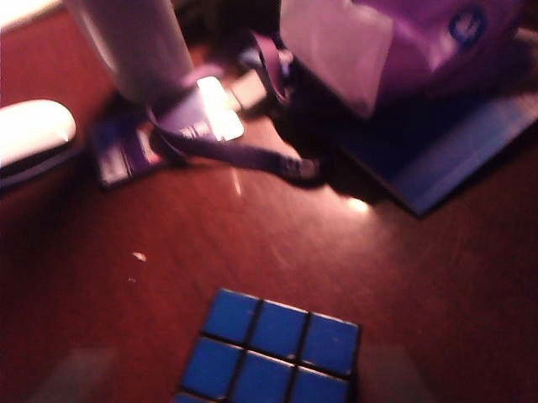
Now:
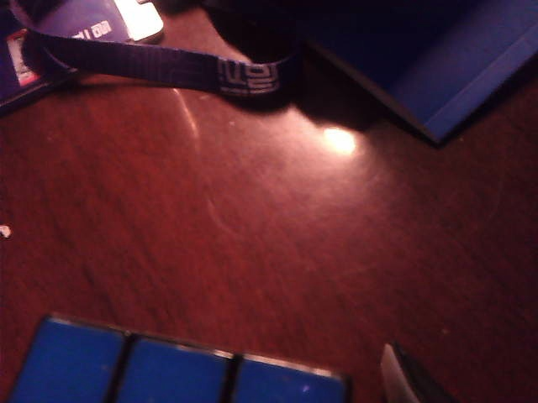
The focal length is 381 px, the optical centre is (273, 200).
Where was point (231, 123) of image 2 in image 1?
[287, 195]
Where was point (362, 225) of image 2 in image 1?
[371, 264]
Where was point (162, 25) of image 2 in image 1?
[243, 128]
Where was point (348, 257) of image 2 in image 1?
[361, 284]
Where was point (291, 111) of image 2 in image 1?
[326, 188]
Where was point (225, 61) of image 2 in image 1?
[286, 157]
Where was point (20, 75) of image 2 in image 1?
[148, 155]
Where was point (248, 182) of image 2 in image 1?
[298, 234]
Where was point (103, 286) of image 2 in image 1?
[206, 294]
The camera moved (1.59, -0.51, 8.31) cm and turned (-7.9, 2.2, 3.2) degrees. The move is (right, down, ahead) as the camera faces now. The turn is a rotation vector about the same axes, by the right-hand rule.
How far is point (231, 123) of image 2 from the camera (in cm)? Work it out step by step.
In image 1: (287, 195)
Lens distortion: small
Corrected for the turn = (287, 195) rotated by (7.9, -2.2, -3.2) degrees = (271, 142)
Shift in x = 271 - 231 = 40 px
Pixels from centre = 271 - 273 = -2 px
Depth = (focal length × move right - pixels from centre × move ahead) / shift = (381 × 1.59 - (-2) × 8.31) / 40 = (605.79 - (-16.62)) / 40 = 622.41 / 40 = 15.6 cm
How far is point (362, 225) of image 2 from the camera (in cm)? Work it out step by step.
In image 1: (371, 264)
Lens distortion: small
Corrected for the turn = (371, 264) rotated by (7.9, -2.2, -3.2) degrees = (356, 206)
Shift in y = 206 - 225 = -19 px
Pixels from centre = 206 - 200 = 6 px
Depth = (focal length × move down - pixels from centre × move ahead) / shift = (381 × (-0.51) - 6 × 8.31) / (-19) = (-194.31 - 49.86) / (-19) = -244.17 / (-19) = 12.9 cm
